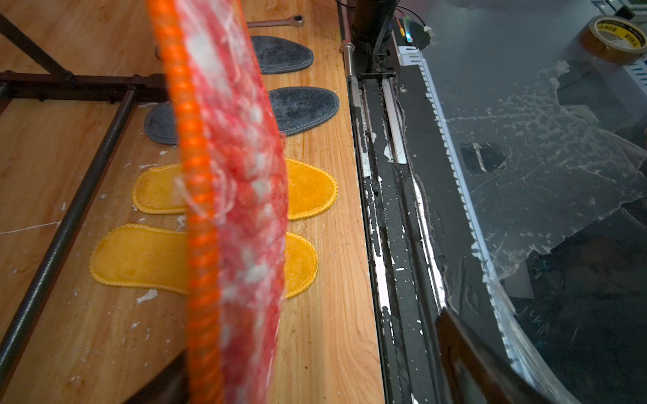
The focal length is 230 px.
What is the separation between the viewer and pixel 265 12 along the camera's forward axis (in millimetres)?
423

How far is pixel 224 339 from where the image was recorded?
0.071 m

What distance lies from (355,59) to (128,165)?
0.356m

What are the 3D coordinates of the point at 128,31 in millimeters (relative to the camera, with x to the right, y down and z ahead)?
(-350, -268, 398)

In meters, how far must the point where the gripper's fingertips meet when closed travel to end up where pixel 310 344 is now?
0.147

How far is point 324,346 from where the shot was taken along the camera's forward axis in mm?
215

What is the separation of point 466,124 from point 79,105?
56.1 cm

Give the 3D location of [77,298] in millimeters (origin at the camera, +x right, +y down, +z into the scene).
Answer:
(-253, 99, 229)

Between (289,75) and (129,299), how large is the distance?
334 mm

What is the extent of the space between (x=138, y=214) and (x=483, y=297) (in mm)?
392

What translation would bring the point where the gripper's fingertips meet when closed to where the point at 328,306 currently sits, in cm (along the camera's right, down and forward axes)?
(0.1, 5.5, 13.3)

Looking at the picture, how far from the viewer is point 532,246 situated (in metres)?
0.254

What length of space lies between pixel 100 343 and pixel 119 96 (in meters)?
0.302

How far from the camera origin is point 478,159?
300mm

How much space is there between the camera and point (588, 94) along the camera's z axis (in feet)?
1.147

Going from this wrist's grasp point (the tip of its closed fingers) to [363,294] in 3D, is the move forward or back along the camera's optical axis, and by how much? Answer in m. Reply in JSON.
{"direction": "forward", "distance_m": 0.138}

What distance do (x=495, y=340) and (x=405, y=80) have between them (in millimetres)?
332

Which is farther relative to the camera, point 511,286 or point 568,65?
point 568,65

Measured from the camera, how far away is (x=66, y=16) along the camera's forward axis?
41.3 cm

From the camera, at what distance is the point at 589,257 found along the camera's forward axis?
0.822ft

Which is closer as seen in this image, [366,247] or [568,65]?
[366,247]

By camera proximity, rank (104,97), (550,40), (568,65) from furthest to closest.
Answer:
(550,40) > (568,65) > (104,97)

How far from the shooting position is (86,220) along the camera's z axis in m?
0.263

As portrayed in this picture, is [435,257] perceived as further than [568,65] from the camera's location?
No

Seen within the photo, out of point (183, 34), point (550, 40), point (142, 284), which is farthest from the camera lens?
point (550, 40)

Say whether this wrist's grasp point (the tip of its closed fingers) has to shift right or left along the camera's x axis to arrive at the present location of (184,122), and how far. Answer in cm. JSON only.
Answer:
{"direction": "left", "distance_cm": 3.8}

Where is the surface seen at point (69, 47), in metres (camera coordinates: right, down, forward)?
(-0.432, -0.231, 0.379)
